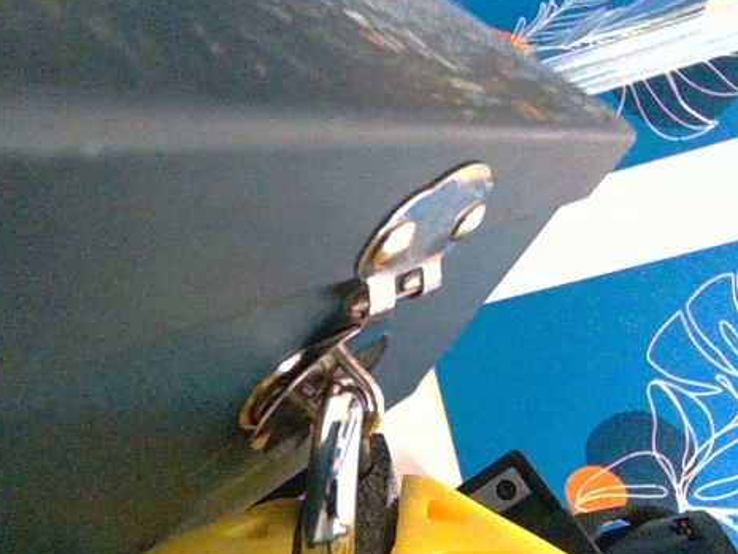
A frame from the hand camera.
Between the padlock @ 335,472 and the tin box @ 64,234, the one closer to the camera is the tin box.
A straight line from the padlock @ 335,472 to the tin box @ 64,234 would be 40 mm long.
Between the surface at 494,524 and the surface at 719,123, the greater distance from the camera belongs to the surface at 719,123.
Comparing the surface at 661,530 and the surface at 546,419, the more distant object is the surface at 546,419.
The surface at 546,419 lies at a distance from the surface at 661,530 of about 470 mm.
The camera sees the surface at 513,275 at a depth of 727 mm.
